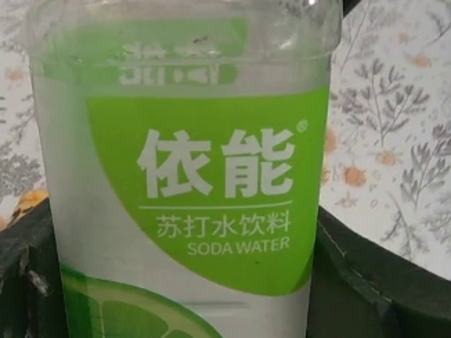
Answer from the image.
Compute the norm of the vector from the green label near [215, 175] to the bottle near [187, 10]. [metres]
I get 0.027 metres.

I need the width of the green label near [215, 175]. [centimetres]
My estimate is 3.5 centimetres.

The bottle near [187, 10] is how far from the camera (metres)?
Its depth is about 0.082 metres.

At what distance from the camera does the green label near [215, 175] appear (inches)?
Roughly 3.5 inches.

